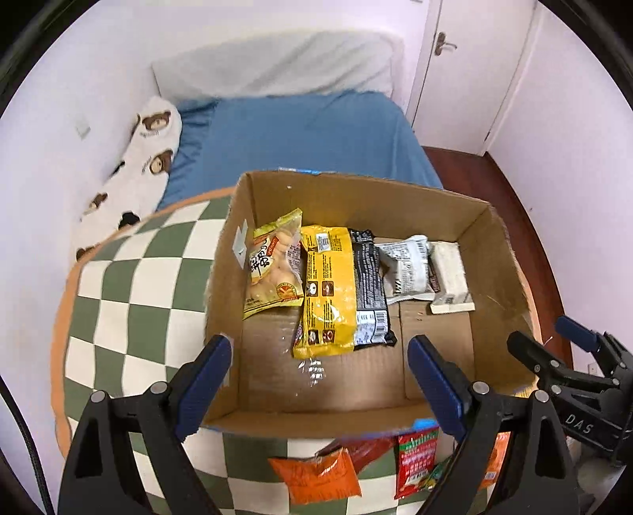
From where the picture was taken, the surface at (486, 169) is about 166.2 cm away.
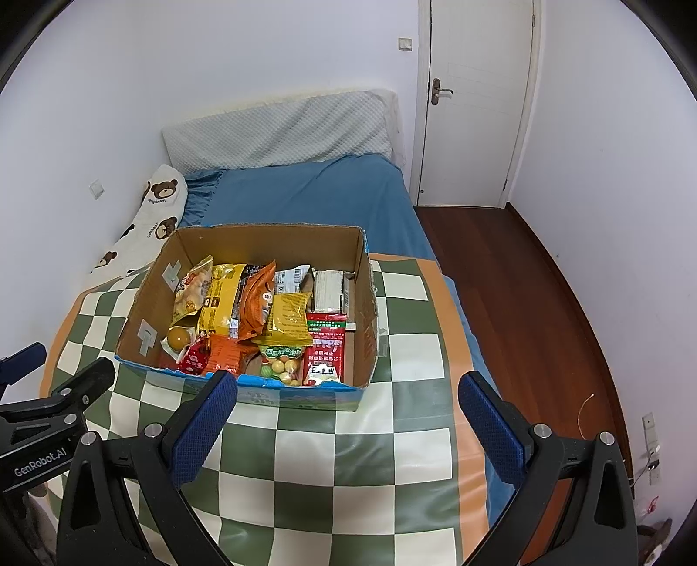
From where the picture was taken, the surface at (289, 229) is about 40.2 cm away.
